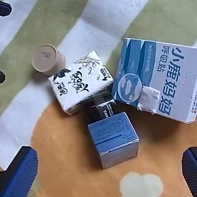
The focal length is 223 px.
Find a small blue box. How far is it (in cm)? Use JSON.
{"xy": [116, 139], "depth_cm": 18.2}
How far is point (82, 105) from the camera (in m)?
0.226
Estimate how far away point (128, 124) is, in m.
0.190
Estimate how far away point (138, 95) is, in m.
0.197
